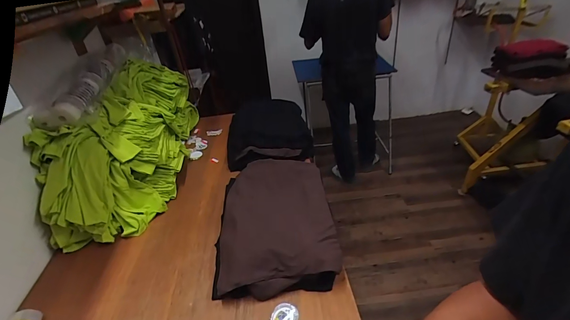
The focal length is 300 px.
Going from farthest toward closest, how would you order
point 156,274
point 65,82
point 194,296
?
point 65,82, point 156,274, point 194,296

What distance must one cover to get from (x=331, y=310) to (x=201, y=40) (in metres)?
1.875

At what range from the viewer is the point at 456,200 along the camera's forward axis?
2.170m

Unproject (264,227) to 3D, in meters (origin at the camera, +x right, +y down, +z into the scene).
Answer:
(-0.058, 0.192, 0.865)

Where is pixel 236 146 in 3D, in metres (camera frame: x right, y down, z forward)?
(-0.210, -0.058, 1.325)

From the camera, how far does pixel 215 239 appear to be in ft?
3.142

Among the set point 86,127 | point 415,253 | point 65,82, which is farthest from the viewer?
point 415,253

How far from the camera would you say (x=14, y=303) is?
85.3 centimetres

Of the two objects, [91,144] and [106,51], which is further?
[106,51]

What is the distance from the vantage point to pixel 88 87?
3.527 ft

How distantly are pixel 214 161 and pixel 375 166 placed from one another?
60.58 inches

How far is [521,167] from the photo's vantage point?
2.218 metres

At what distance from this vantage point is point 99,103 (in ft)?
3.447

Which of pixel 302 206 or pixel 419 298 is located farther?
pixel 419 298

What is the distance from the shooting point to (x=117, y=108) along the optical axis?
3.450 feet

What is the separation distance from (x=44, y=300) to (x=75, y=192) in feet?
0.983

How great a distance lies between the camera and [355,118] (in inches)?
96.20

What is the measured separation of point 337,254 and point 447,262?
1220 millimetres

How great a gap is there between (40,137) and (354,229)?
5.497 feet

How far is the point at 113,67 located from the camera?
1.230m

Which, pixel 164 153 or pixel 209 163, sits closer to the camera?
pixel 164 153

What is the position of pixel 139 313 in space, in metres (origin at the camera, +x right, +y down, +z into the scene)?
(-0.382, 0.406, 0.798)

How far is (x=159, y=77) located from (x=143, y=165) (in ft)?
1.667
